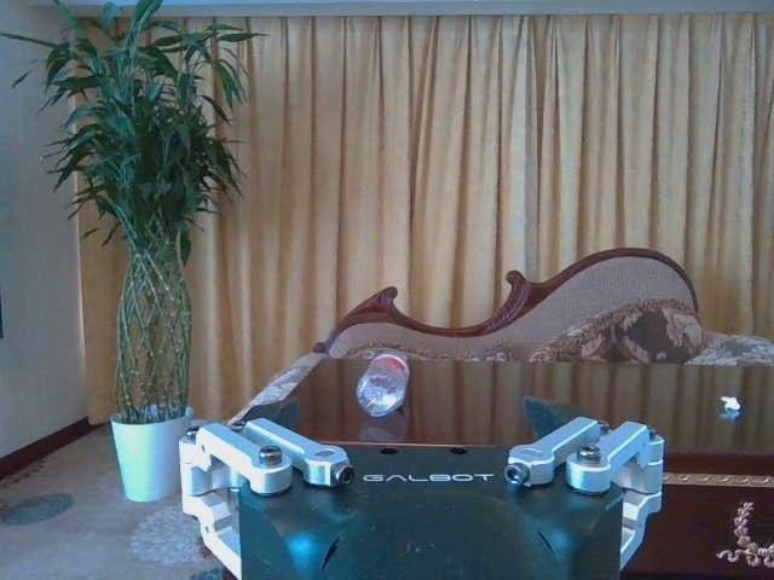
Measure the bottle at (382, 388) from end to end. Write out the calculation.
Real size ~ 8.4 cm
Edge pixels: (382, 354), (382, 416)
Apparent size = 416 - 354 = 62 px
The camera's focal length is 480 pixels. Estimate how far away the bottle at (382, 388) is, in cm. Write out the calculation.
Distance = focal length * real size / apparent size = 480 * 8.4 / 62 = 65.0 cm
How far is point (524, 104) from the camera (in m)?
2.572
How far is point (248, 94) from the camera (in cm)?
261.5
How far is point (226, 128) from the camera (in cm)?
263.5
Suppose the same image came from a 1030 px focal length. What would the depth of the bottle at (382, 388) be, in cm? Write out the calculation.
Distance = focal length * real size / apparent size = 1030 * 8.4 / 62 = 139.5 cm
